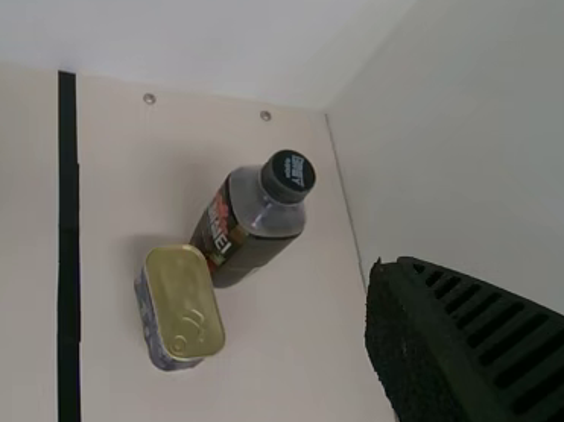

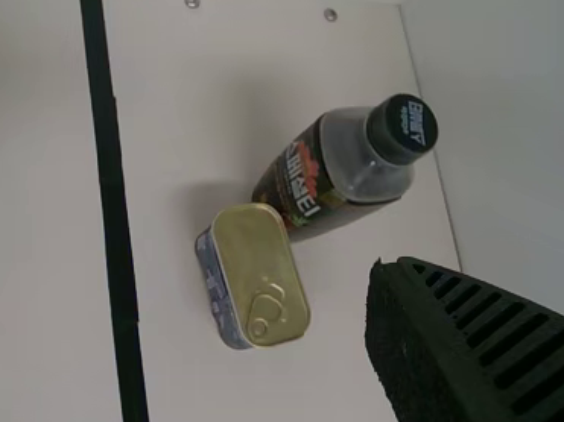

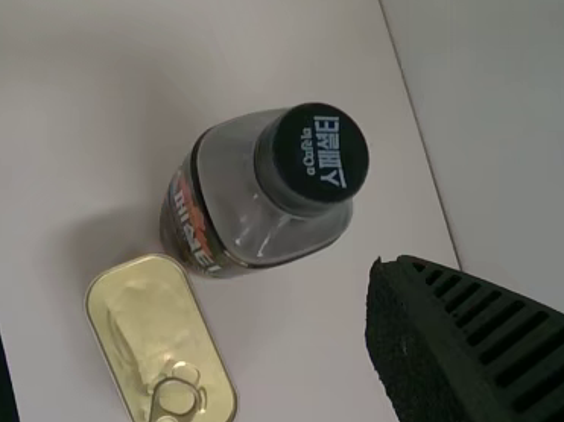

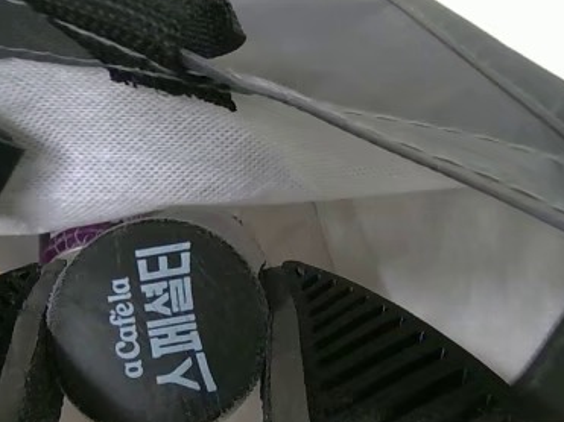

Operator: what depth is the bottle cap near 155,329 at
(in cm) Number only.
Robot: 9.4
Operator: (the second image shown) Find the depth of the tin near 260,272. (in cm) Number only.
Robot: 41.9
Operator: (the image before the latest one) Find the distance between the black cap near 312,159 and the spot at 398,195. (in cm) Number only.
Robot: 22.0
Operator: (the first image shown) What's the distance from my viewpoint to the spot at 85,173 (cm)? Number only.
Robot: 56.3
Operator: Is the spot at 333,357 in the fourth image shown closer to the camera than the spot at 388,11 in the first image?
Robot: yes
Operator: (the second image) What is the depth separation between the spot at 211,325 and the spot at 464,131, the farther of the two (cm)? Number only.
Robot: 12.8
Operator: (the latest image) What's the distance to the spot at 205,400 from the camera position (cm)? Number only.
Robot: 9.5
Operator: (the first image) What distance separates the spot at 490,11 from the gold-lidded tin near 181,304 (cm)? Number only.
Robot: 36.3
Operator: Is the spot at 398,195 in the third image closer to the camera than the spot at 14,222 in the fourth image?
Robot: no
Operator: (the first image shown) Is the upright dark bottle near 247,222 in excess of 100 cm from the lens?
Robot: no
